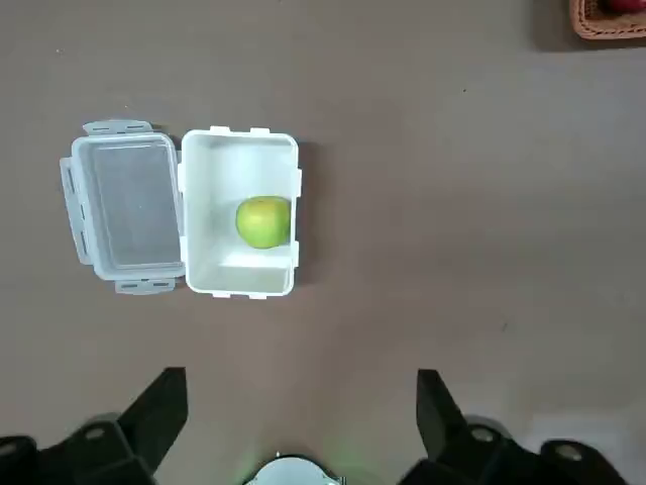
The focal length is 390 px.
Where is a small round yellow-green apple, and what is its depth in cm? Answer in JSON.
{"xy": [264, 221], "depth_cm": 51.9}
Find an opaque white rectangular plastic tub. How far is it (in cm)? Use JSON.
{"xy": [234, 168], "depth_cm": 60.6}
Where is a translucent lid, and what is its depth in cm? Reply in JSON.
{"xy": [125, 204], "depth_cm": 61.9}
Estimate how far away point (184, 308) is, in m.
0.658
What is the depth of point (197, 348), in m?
0.676
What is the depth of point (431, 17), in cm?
56.1
